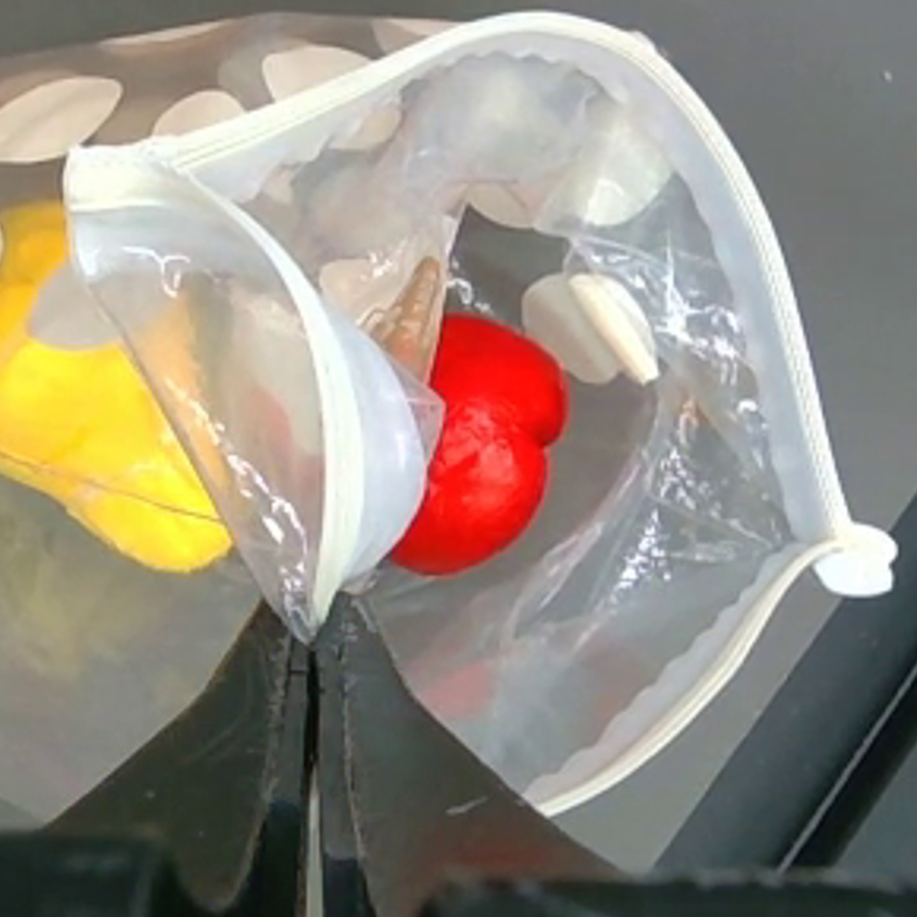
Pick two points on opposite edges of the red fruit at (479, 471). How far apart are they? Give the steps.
True span ≈ 5.6 cm
Edges: (454, 571), (514, 332)
Apparent span = √((514 - 454)² + (571 - 332)²) = 246 px
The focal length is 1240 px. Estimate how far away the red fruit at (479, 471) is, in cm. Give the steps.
Depth = focal length · true span / apparent span = 1240 · 5.6 / 246 = 28.2 cm
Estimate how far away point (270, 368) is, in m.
0.121
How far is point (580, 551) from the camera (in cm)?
26.9
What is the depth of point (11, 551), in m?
0.280
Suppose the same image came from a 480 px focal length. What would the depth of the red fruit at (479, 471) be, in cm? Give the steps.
Depth = focal length · true span / apparent span = 480 · 5.6 / 246 = 10.9 cm
